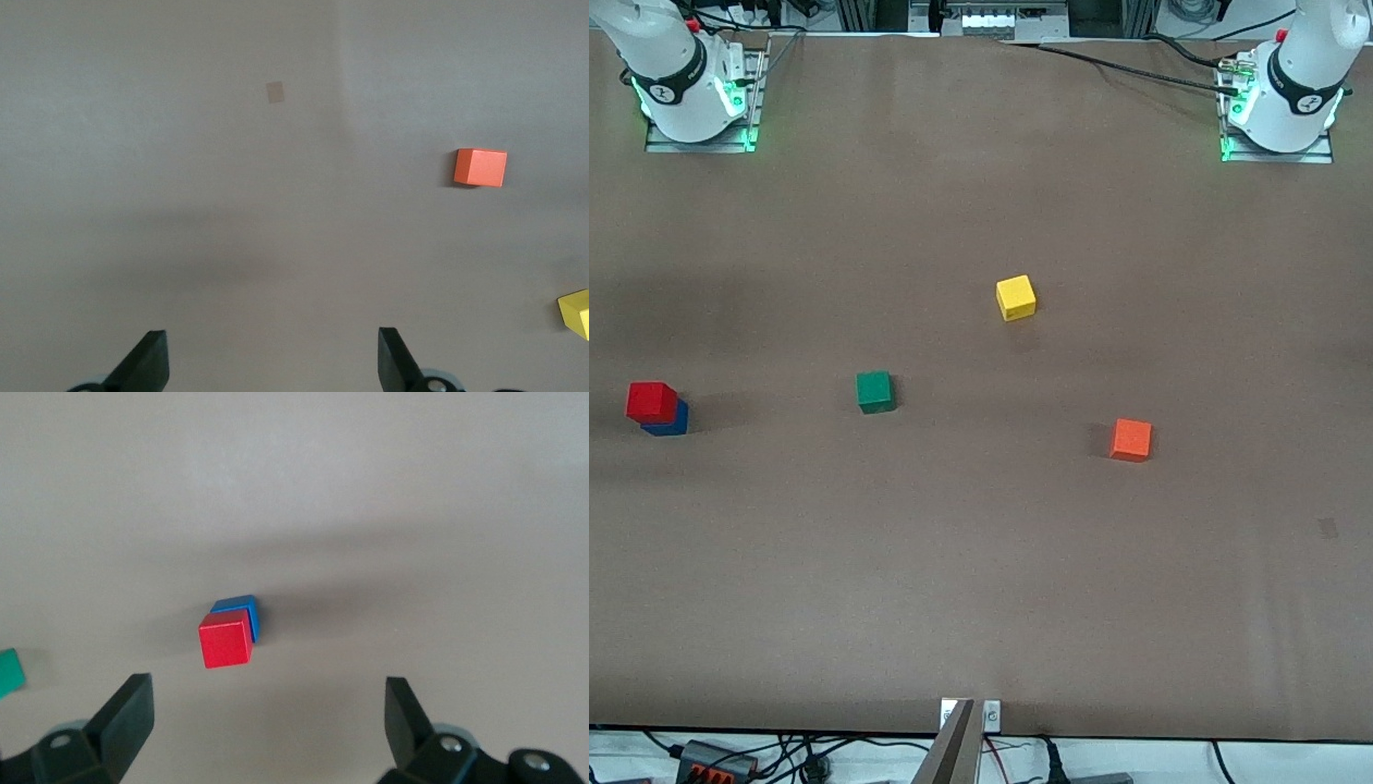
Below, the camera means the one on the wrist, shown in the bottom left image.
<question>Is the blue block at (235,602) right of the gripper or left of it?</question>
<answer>Left</answer>
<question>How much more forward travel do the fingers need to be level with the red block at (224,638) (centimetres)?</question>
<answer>About 25 centimetres</answer>
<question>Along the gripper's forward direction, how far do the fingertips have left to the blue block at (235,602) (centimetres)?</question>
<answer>About 32 centimetres</answer>
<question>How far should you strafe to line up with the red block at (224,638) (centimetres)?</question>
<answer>Left by 7 centimetres</answer>
